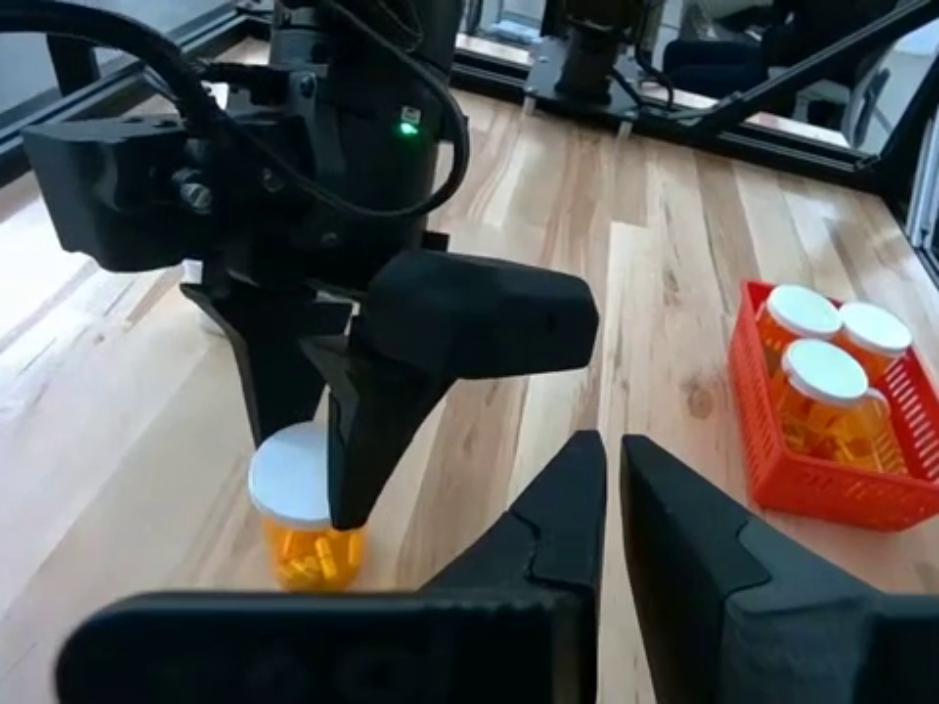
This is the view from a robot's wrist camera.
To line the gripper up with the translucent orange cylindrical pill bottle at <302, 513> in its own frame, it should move 4 inches to the left and 3 inches down.
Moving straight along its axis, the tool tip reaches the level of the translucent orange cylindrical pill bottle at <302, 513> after 4 inches.
